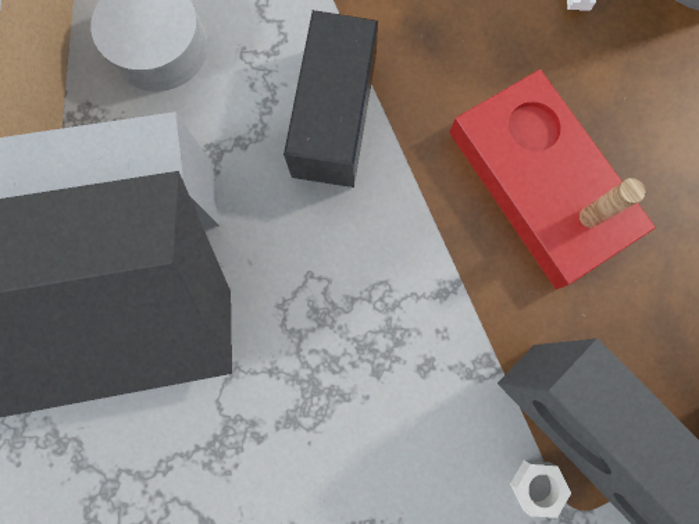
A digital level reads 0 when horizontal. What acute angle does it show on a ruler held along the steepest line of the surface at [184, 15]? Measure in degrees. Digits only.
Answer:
0
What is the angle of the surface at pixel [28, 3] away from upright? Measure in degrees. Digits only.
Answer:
0
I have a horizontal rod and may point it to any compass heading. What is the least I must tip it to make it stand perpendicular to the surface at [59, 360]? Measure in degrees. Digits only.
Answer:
28
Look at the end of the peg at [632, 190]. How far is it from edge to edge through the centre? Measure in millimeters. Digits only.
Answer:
9
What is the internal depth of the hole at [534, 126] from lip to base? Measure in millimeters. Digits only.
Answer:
5
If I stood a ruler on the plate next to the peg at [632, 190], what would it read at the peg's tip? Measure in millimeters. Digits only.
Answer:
40
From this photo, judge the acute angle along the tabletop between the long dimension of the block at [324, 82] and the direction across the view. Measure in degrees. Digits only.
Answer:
81
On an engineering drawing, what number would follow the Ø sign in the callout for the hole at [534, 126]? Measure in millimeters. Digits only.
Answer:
24
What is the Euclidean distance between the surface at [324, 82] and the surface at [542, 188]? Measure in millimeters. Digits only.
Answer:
104
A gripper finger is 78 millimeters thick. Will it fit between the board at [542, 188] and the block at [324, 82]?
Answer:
nope
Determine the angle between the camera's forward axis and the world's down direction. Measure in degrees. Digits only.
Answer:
10
